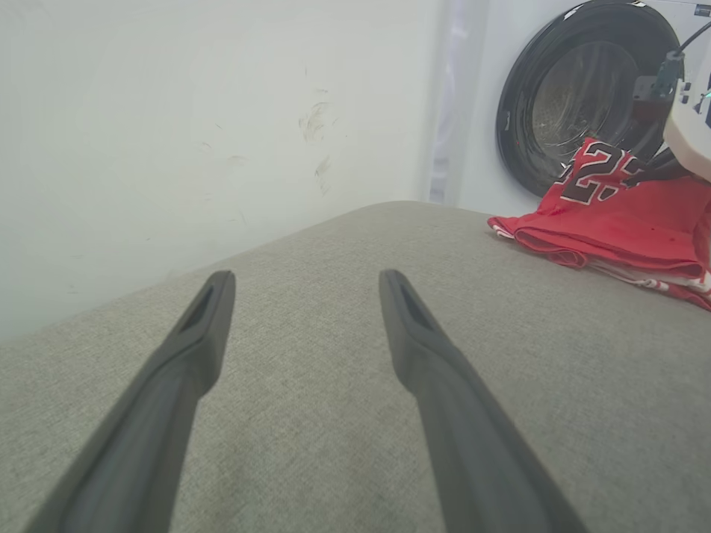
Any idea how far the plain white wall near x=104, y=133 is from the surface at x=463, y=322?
Around 18.1 inches.

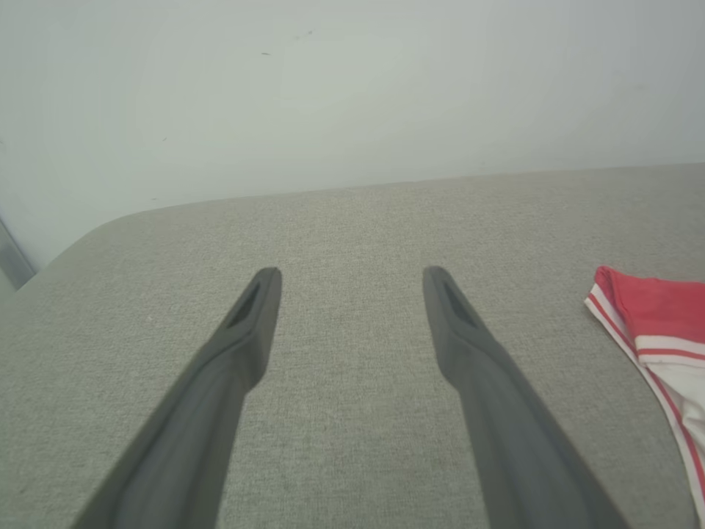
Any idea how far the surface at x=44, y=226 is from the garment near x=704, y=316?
Around 41.1 inches.

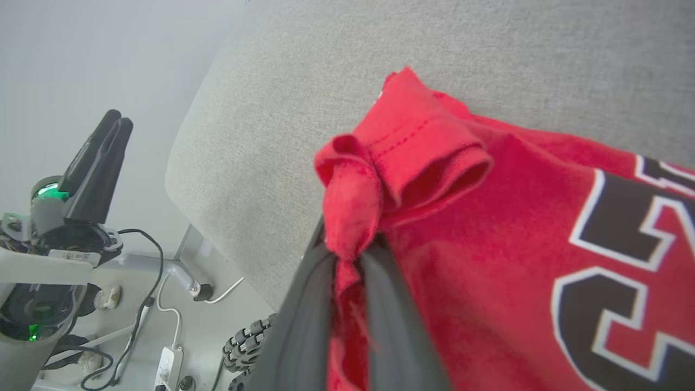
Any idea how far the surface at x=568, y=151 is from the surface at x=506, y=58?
Around 3.2 inches.

